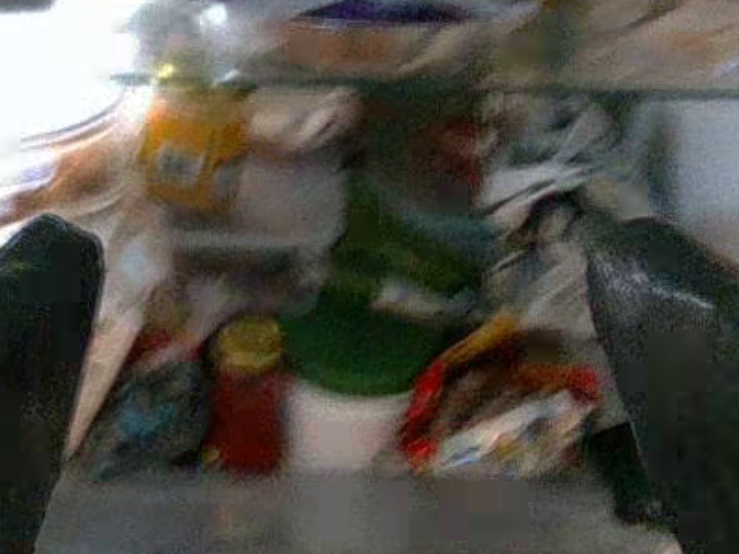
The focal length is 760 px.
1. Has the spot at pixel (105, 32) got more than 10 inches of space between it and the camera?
Yes
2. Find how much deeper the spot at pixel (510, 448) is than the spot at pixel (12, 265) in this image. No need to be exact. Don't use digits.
Fifteen inches
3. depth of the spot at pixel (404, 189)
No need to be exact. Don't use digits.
Twenty inches
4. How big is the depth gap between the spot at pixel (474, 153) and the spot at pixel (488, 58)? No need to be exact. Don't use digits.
Eight inches
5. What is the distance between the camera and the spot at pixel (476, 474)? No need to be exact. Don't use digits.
Eighteen inches
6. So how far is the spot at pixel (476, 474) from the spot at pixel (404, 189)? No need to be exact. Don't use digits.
Seven inches
